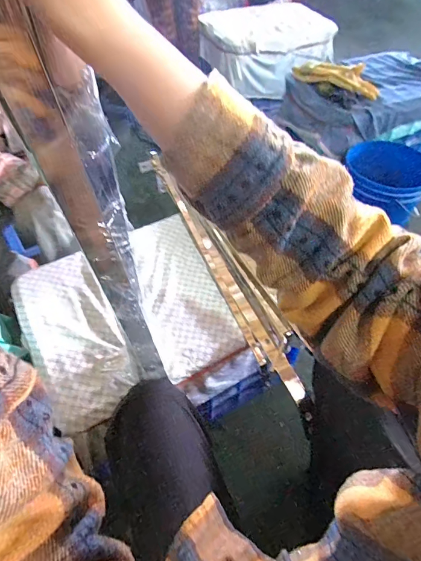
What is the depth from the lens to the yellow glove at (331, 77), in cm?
134.6
